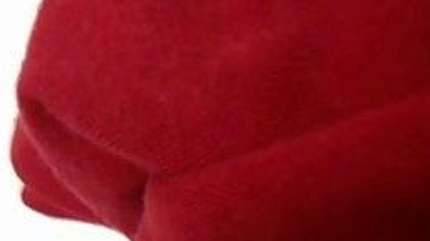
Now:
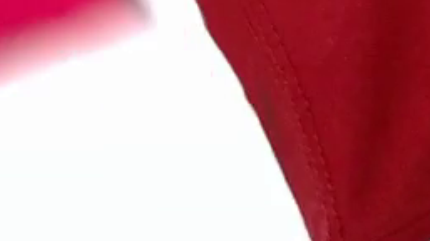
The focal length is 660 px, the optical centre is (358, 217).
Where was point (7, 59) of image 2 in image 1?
out of view
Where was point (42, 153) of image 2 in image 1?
out of view
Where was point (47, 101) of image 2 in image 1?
out of view
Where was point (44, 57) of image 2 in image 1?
out of view
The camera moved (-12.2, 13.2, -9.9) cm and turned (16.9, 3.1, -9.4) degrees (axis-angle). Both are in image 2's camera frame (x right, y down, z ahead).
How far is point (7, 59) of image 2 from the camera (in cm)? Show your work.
In image 1: out of view, so can't triangulate
Estimated depth: about 31.7 cm
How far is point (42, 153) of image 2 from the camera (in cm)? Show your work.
In image 1: out of view, so can't triangulate
Estimated depth: about 32.9 cm
